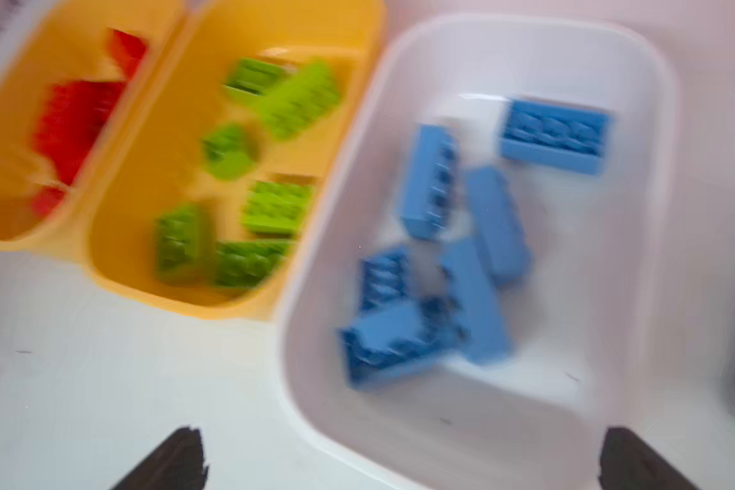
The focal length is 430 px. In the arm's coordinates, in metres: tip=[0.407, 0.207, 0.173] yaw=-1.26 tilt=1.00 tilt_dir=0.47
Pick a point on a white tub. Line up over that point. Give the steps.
White tub: pixel (469, 463)
Where the gripper would land: (462, 459)
Gap right in the image: about 0.004 m
Gap up in the image: about -0.002 m
Image right, in the arm's axes = (cos(yaw), sin(yaw)) = (cos(-1.26), sin(-1.26)) = (0.306, -0.952)
Image up, in the arm's axes = (-sin(yaw), cos(yaw)) = (0.952, 0.306)
Move = gap right * image right + gap up * image up = 0.004 * (0.306, -0.952) + (-0.002) * (0.952, 0.306) = (-0.001, -0.004) m
New position = tip + move = (0.407, 0.207) + (-0.001, -0.004) = (0.406, 0.203) m
Length of the move = sqrt((-0.001)^2 + (-0.004)^2) = 0.004 m
Lined up before the move (within 0.02 m)? 0.004 < 0.02, so yes
